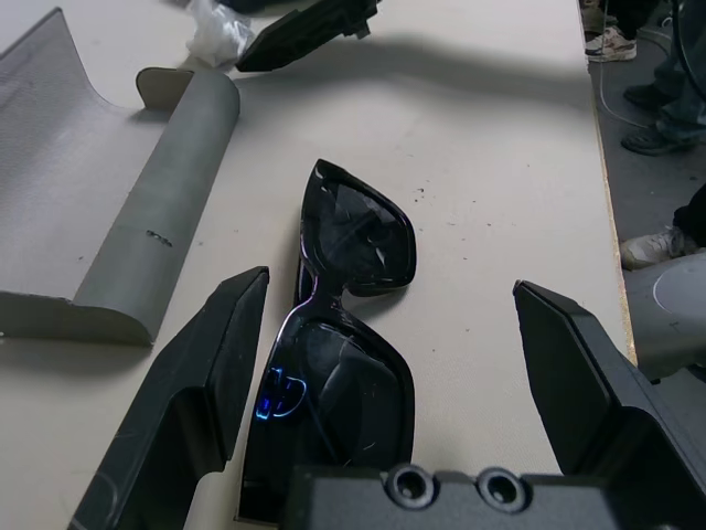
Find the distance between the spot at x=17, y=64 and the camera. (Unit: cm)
18.3
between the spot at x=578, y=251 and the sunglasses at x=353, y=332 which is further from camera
spot at x=578, y=251
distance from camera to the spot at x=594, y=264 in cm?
19.6
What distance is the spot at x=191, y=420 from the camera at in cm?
8.1
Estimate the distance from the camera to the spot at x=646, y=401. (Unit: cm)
7.7
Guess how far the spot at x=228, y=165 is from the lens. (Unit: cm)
22.5
